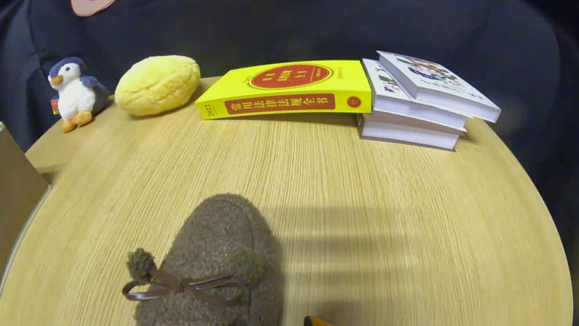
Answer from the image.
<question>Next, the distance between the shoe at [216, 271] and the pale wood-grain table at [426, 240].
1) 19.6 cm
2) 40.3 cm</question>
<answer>1</answer>
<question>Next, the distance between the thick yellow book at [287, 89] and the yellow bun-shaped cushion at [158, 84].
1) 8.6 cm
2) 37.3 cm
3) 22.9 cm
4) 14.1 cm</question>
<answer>3</answer>
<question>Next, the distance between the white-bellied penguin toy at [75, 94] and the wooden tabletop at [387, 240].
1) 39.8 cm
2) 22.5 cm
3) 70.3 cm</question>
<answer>3</answer>
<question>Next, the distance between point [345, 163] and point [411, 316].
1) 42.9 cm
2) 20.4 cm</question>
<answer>2</answer>
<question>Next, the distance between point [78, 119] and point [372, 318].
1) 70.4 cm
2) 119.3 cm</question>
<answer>1</answer>
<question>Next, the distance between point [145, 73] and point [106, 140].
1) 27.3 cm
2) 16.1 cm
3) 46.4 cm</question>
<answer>2</answer>
